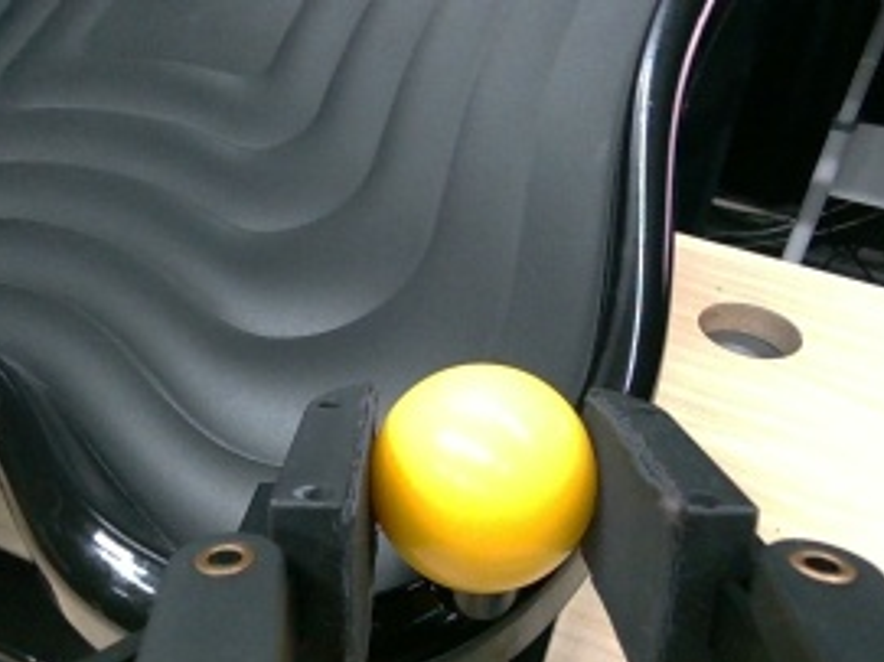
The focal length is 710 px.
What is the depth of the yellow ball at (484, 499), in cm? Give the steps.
Actual span ≈ 2.8 cm
Opposite edges: (484, 363), (484, 595)
Apparent span = 595 - 363 = 232 px
Depth = focal length · actual span / apparent span = 710 · 2.8 / 232 = 8.6 cm
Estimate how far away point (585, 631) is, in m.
0.228
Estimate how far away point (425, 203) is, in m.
0.167
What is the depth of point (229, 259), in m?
0.171
